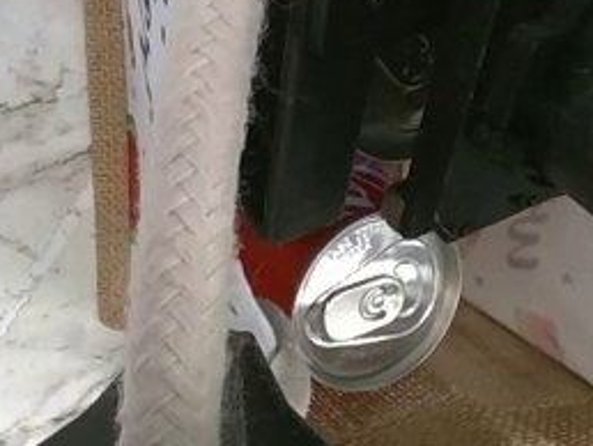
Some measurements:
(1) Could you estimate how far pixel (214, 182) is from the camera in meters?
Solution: 0.078 m
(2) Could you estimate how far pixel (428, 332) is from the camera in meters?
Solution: 0.256 m
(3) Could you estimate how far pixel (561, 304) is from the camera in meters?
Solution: 0.299 m
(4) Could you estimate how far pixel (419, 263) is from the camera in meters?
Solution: 0.246 m
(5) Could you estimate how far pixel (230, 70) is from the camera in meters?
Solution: 0.082 m
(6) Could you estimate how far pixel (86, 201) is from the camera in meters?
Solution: 0.318 m
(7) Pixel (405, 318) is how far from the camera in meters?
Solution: 0.249 m
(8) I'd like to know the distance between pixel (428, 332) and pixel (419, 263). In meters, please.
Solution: 0.023 m
